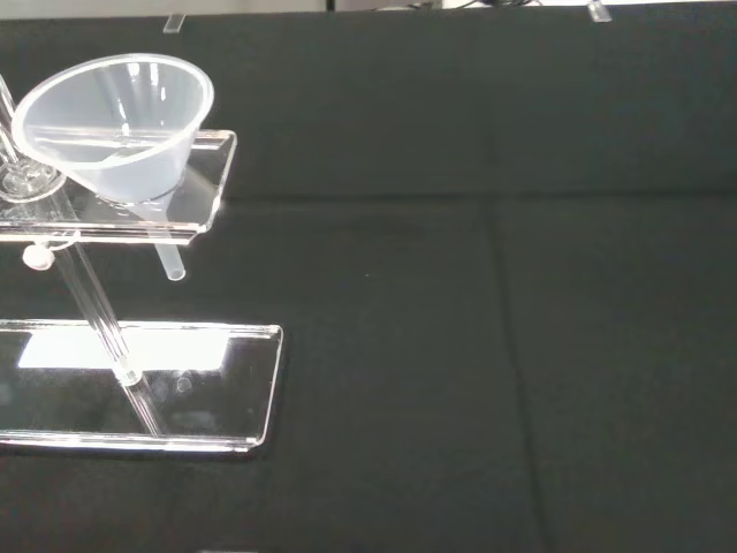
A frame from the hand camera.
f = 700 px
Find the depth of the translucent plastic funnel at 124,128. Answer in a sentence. The translucent plastic funnel at 124,128 appears at a camera distance of 351 millimeters.
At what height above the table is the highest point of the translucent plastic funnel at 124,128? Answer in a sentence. Measured up from the table, the highest point of the translucent plastic funnel at 124,128 is at 225 millimeters.
